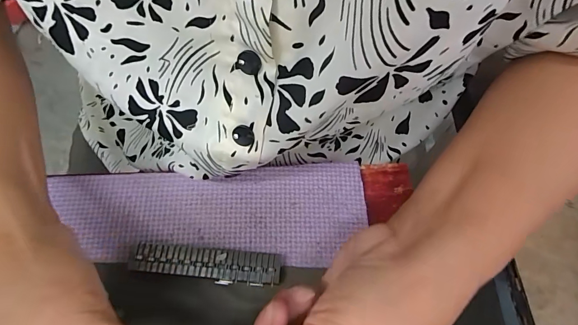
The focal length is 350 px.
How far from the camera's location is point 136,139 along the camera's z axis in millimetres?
323

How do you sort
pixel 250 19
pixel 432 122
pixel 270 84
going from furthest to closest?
pixel 432 122, pixel 270 84, pixel 250 19

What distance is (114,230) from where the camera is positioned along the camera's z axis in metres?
0.244

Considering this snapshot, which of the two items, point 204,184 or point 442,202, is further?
point 204,184

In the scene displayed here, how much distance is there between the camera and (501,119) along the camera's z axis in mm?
197

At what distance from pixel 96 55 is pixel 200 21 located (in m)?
0.068

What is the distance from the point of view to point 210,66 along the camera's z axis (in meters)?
0.183

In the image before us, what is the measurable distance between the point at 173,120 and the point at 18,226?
0.292ft

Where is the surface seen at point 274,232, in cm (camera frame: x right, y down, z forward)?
(-1.0, 5.0, 25.0)

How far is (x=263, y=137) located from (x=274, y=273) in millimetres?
95

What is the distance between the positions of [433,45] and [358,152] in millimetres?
167

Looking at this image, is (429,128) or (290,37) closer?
(290,37)

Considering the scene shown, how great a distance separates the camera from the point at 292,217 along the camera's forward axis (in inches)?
10.00

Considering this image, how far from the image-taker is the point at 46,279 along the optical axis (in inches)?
5.13

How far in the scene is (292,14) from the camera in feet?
0.484

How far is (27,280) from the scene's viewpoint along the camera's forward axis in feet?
0.421

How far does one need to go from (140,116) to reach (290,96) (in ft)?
0.316

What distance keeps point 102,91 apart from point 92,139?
205 millimetres

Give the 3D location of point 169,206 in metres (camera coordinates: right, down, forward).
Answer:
(-0.086, 0.032, 0.252)

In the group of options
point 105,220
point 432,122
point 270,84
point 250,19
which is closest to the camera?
point 250,19

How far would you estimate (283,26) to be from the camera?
0.499 feet

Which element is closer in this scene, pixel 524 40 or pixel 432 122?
pixel 524 40

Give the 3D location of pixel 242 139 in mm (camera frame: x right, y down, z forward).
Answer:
(-26, -13, 194)
